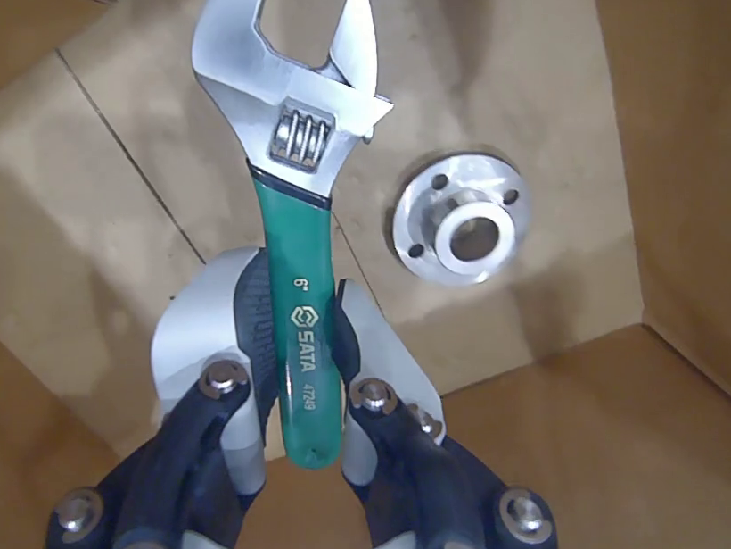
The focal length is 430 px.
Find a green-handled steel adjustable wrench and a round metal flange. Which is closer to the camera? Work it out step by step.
Green-handled steel adjustable wrench: at (298, 120), depth ≈ 10.2 cm
Round metal flange: at (460, 221), depth ≈ 15.9 cm
Compare the depths: 10.2 < 15.9
Closer to the camera: green-handled steel adjustable wrench
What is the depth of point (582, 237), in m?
0.187
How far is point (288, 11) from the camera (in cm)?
14.8
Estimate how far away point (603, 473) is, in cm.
16.1
